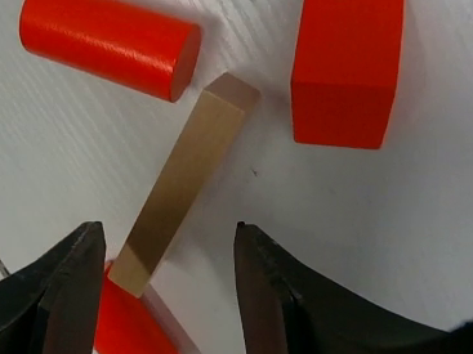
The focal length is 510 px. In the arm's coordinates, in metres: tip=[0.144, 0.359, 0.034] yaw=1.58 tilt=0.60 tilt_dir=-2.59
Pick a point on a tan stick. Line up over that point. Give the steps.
Tan stick: pixel (187, 171)
Going straight down, the gripper lands at: (172, 226)
Error right in the picture ≈ 0.005 m
Error up in the picture ≈ 0.019 m
Picture right, in the arm's axes = (cos(yaw), sin(yaw)) = (cos(1.58), sin(1.58)) = (-0.009, 1.000)
Picture up, in the arm's axes = (-sin(yaw), cos(yaw)) = (-1.000, -0.009)
Move = error right × picture right + error up × picture up = 0.005 × (-0.009, 1.000) + 0.019 × (-1.000, -0.009) = (-0.019, 0.005) m
New position = tip + move = (0.144, 0.359) + (-0.019, 0.005) = (0.125, 0.364) m
Length of the move = √((-0.019)² + 0.005²) = 0.01965 m
Already lined up (within 0.02 m)? 0.01965 < 0.02, so yes
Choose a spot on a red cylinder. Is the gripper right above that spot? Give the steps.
Red cylinder: pixel (110, 39)
Going straight down, the gripper lands at: (172, 226)
Error right in the picture ≈ -0.017 m
Error up in the picture ≈ 0.055 m
Picture right, in the arm's axes = (cos(yaw), sin(yaw)) = (cos(1.58), sin(1.58)) = (-0.009, 1.000)
Picture up, in the arm's axes = (-sin(yaw), cos(yaw)) = (-1.000, -0.009)
Move = error right × picture right + error up × picture up = -0.017 × (-0.009, 1.000) + 0.055 × (-1.000, -0.009) = (-0.055, -0.017) m
New position = tip + move = (0.144, 0.359) + (-0.055, -0.017) = (0.089, 0.342) m
Length of the move = √((-0.055)² + (-0.017)²) = 0.058 m
Lined up (within 0.02 m)? 0.058 ≥ 0.02, so no
